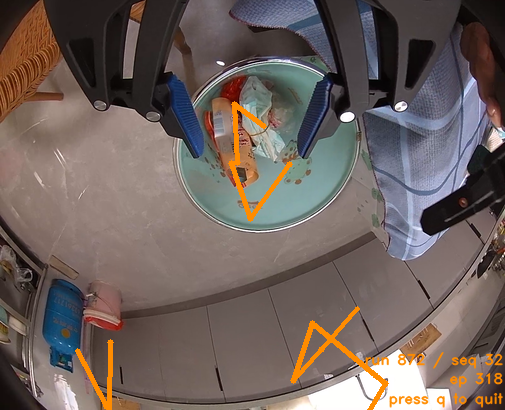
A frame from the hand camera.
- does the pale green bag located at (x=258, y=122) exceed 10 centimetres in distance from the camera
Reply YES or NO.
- YES
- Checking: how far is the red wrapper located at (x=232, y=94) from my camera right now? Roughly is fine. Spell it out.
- thirty-one centimetres
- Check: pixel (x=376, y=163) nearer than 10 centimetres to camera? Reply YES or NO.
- NO
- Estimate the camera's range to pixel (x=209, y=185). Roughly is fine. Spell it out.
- twenty-six centimetres
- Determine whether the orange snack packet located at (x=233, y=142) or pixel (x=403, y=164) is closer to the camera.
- pixel (x=403, y=164)
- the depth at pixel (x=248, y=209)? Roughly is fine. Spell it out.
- twenty-nine centimetres
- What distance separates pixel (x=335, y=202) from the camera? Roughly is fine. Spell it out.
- eighty-eight centimetres
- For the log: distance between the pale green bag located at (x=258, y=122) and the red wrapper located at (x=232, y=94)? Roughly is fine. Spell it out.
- nine centimetres
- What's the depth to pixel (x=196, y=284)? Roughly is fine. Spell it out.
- one hundred three centimetres
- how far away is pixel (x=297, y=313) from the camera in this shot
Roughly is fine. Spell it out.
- ninety-one centimetres
